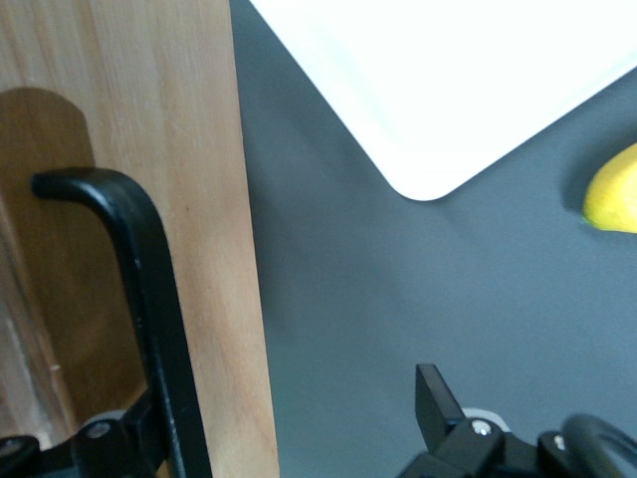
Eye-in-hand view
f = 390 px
Operator: Current distance from fingertips to the black handle located at (150, 289)? A rough figure will do.
Robot: About 7 cm.
